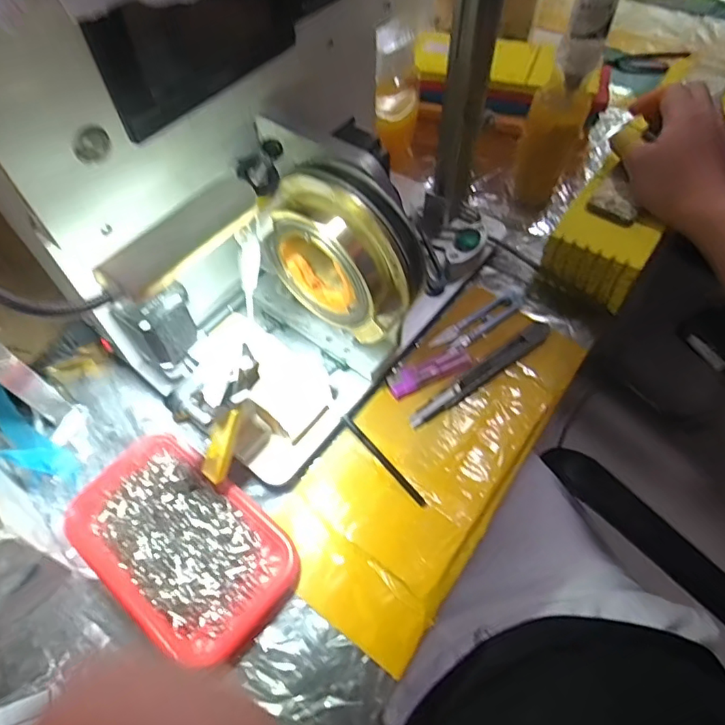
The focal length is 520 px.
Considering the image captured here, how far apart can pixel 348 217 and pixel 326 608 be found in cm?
26.8

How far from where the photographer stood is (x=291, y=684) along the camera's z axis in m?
0.35

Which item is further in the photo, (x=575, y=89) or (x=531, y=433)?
(x=575, y=89)

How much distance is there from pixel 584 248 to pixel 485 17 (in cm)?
20.9

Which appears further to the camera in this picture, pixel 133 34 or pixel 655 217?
pixel 655 217

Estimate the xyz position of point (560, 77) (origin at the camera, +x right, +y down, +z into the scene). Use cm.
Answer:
(18.8, -27.3, 50.3)

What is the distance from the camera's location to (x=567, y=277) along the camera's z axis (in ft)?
1.69

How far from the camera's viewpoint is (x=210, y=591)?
0.37m

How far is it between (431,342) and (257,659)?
0.971 ft

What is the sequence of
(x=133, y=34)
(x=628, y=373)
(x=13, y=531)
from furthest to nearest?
(x=628, y=373) → (x=13, y=531) → (x=133, y=34)

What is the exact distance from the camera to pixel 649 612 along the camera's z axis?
476mm

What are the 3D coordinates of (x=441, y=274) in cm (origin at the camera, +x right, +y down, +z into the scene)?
(7.5, -8.5, 51.1)

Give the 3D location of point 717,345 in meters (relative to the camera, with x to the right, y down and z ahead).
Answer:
(0.288, -0.015, 0.444)

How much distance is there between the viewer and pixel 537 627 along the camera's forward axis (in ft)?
1.47

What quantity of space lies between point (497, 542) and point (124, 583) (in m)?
0.33

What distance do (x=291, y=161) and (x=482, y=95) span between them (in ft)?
0.64

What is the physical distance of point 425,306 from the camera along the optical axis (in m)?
0.50

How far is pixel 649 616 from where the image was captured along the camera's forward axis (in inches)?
18.54

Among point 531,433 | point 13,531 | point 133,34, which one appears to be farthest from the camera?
point 531,433

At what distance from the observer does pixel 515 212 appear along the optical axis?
604 millimetres

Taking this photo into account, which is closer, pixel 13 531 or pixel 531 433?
pixel 13 531

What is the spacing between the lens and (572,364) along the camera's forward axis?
489 millimetres

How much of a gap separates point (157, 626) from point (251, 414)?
160 millimetres
